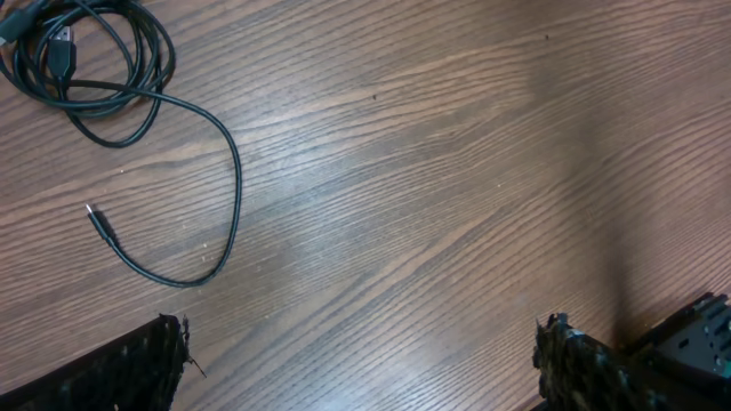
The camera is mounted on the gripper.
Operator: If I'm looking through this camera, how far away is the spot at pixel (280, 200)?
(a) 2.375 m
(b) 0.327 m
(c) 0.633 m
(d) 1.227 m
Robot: (b) 0.327 m
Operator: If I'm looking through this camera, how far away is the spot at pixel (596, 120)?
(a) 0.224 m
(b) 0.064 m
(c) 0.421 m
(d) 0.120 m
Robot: (c) 0.421 m
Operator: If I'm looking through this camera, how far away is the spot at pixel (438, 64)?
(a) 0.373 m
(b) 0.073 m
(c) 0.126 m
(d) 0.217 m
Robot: (a) 0.373 m
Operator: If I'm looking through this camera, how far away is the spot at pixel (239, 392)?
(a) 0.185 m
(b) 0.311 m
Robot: (b) 0.311 m
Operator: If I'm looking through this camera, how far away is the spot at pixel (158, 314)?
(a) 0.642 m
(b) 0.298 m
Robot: (b) 0.298 m
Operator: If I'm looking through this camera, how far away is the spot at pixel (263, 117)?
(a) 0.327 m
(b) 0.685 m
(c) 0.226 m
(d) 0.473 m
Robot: (a) 0.327 m
